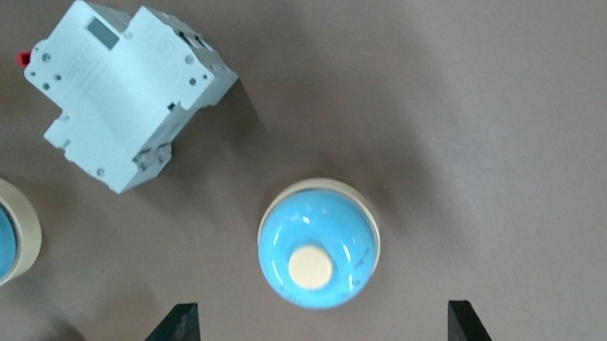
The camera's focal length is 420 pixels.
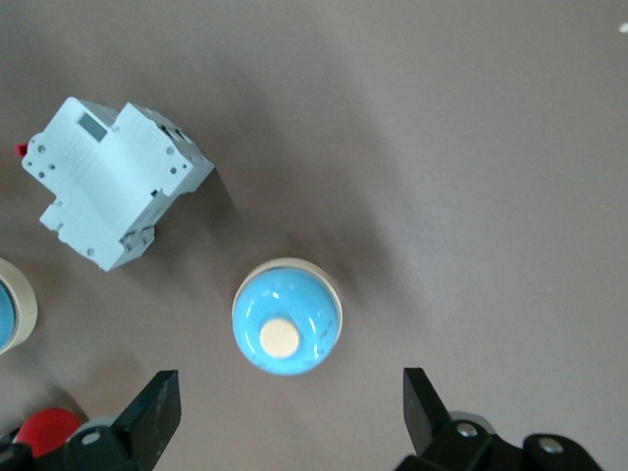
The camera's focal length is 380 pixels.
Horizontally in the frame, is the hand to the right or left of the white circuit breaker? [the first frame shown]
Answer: right
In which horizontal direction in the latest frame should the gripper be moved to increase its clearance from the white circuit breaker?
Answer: right
